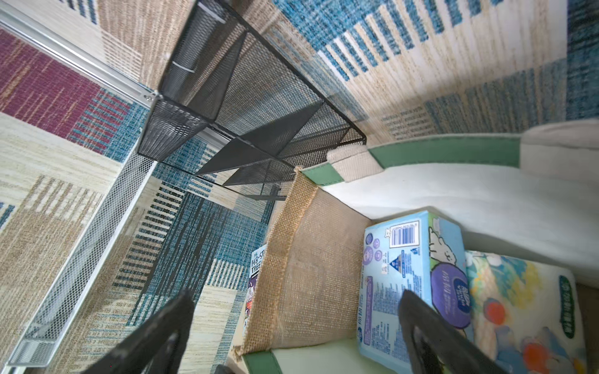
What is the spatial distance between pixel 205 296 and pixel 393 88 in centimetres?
65.9

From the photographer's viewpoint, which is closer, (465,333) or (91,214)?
(465,333)

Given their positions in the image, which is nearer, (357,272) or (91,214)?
(357,272)

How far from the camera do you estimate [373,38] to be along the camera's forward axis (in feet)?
0.824

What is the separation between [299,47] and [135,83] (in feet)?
1.407

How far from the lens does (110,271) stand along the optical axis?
476 mm

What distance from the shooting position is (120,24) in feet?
1.100

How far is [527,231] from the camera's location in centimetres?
17.7

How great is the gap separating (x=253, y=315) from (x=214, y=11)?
295 millimetres

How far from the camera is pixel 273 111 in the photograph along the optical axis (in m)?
0.438

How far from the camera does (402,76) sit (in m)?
0.282

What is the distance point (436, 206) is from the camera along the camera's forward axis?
0.677ft

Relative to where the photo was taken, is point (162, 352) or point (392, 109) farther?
point (392, 109)

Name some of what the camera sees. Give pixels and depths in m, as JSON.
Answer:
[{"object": "light blue pack", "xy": [398, 275], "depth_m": 0.223}, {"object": "white printed pack", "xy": [518, 307], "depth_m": 0.176}]

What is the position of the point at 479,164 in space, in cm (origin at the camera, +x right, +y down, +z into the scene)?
(11.6, -1.2, 13.3)

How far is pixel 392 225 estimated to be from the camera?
0.816ft

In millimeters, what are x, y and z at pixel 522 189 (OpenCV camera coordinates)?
(147, 3, 136)

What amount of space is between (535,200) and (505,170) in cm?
4.1
